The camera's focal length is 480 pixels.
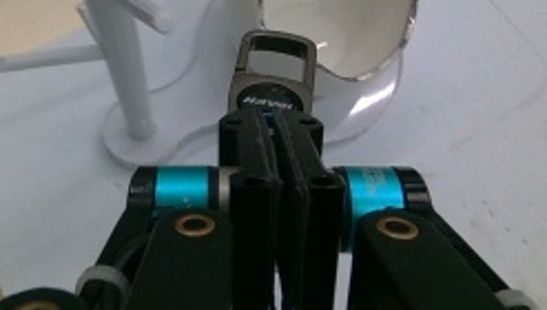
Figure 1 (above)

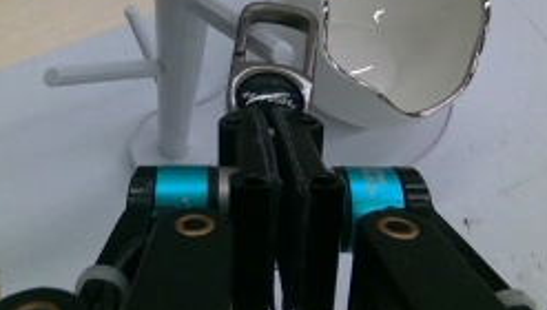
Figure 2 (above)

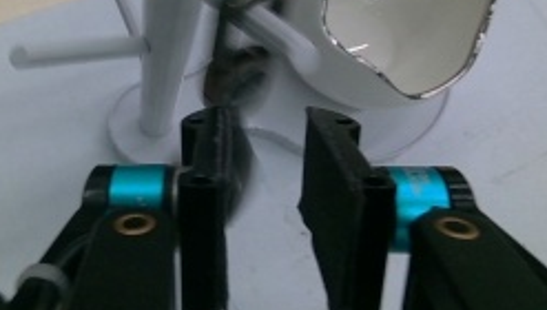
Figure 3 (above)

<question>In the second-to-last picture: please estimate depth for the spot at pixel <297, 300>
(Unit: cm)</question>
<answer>around 8.9 centimetres</answer>
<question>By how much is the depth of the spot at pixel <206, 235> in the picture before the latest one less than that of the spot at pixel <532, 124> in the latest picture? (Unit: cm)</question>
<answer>31.7 centimetres</answer>
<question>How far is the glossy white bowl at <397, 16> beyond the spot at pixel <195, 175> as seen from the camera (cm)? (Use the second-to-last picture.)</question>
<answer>around 26.8 centimetres</answer>
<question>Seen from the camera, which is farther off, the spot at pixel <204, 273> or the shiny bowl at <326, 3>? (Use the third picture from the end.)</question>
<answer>the shiny bowl at <326, 3></answer>
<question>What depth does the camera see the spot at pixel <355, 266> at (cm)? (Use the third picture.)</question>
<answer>around 8.5 centimetres</answer>
